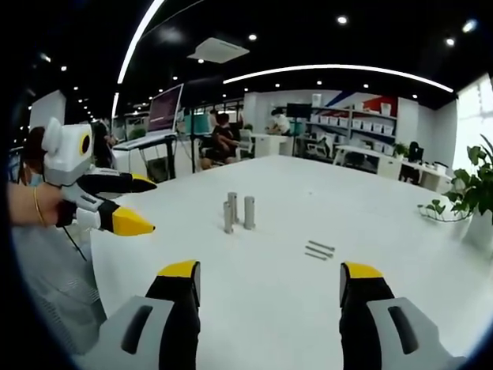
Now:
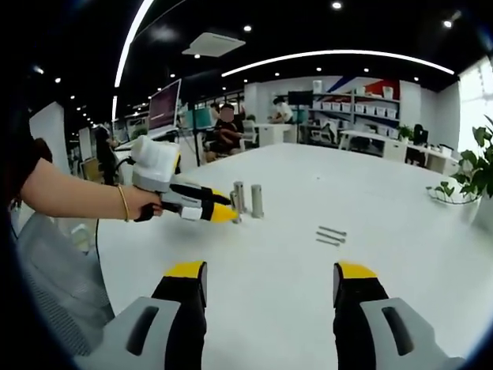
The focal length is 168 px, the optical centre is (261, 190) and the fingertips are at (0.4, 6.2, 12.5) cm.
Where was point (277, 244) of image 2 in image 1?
[267, 256]
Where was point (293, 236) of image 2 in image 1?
[283, 249]
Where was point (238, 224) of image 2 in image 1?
[230, 235]
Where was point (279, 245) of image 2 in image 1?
[269, 257]
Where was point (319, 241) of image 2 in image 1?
[308, 255]
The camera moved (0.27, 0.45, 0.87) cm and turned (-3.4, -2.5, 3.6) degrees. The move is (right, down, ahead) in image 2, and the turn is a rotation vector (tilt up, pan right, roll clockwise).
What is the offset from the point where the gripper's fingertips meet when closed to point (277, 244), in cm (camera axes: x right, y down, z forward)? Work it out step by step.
In image 1: (267, 256)
Lens distortion: small
Corrected for the turn = (267, 256) rotated by (3.4, 2.5, -3.6) degrees = (278, 244)
Shift in x = 278 − 277 = 1 px, too small to triangulate
Depth ≈ 25.4 cm
Right of the camera ≈ 2.6 cm
Down from the camera ≈ 8.6 cm
Offset = (right, down, depth) − fingertips = (2.6, 8.6, 25.4) − (0.4, 6.2, 12.5) = (2.2, 2.4, 12.9) cm
Would the fingertips close on that exact spot? no
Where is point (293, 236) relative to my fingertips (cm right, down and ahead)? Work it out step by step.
In image 1: (283, 249)
Lens distortion: small
Corrected for the turn = (283, 249) rotated by (3.4, 2.5, -3.6) degrees = (293, 237)
Shift in y = 237 − 236 = 1 px, too small to triangulate
Depth ≈ 27.0 cm
Right of the camera ≈ 5.4 cm
Down from the camera ≈ 7.8 cm
Offset = (right, down, depth) − fingertips = (5.4, 7.8, 27.0) − (0.4, 6.2, 12.5) = (5.0, 1.6, 14.5) cm
Would the fingertips close on that exact spot? no
